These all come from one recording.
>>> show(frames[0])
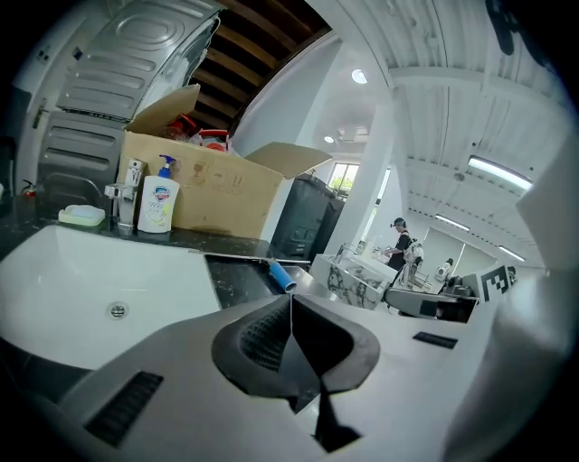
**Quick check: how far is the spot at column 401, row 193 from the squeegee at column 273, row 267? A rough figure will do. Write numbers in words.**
Four hundred ninety-nine centimetres.

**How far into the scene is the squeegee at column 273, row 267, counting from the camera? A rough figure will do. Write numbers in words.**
Thirty-five centimetres.

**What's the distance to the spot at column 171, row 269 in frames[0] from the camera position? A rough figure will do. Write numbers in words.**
Twenty-two centimetres.

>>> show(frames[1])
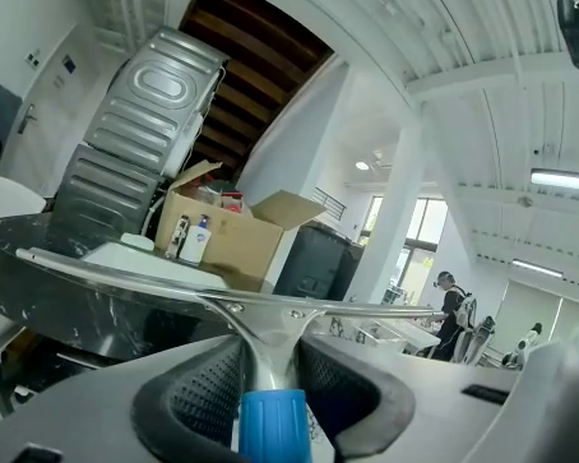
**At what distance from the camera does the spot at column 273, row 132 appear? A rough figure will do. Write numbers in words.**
Two hundred forty-three centimetres.

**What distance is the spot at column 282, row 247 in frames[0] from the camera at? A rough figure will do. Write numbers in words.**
One hundred sixteen centimetres.

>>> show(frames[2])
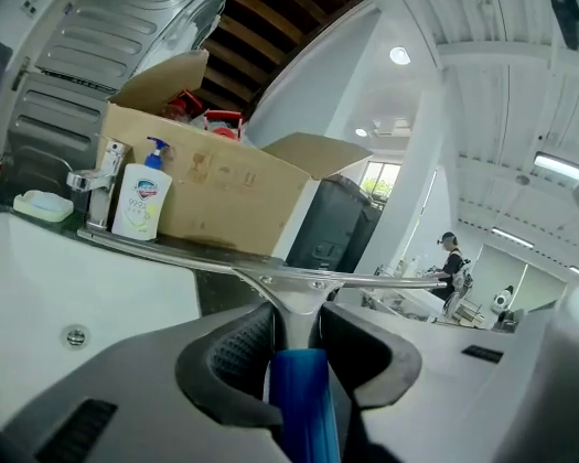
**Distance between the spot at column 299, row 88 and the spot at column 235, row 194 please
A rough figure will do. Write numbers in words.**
One hundred thirty-six centimetres.

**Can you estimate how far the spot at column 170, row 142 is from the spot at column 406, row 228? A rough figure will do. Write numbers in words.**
One hundred forty-four centimetres.

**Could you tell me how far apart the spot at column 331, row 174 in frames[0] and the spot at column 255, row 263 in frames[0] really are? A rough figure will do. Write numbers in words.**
Four hundred forty-eight centimetres.

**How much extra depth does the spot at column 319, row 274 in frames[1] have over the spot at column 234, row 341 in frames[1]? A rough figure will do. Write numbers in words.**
One hundred fifty-three centimetres.

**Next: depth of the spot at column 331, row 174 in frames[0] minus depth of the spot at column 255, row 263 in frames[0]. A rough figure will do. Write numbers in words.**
Three hundred seventy-seven centimetres.

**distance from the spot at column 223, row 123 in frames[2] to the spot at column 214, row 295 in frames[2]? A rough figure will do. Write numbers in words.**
Forty-six centimetres.

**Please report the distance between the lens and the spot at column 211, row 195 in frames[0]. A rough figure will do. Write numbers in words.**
Forty centimetres.

